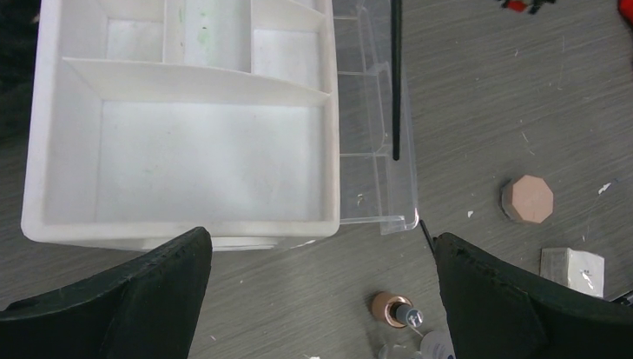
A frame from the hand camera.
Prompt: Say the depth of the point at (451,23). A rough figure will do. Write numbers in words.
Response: twenty-three inches

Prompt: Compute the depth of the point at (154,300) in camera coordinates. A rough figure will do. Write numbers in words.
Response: four inches

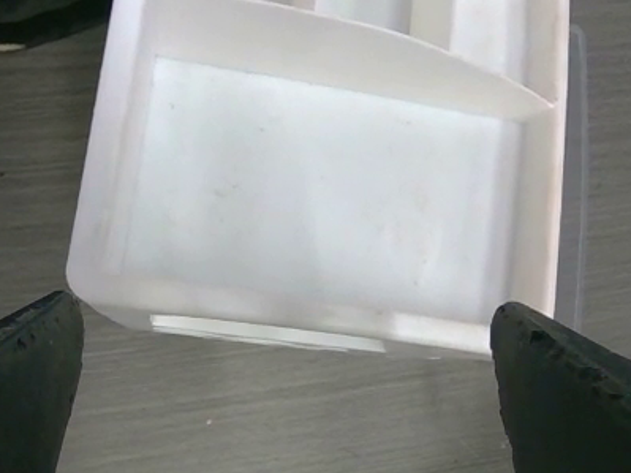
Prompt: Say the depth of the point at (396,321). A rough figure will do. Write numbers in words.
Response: eight inches

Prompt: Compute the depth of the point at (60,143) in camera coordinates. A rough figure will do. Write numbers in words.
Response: eighteen inches

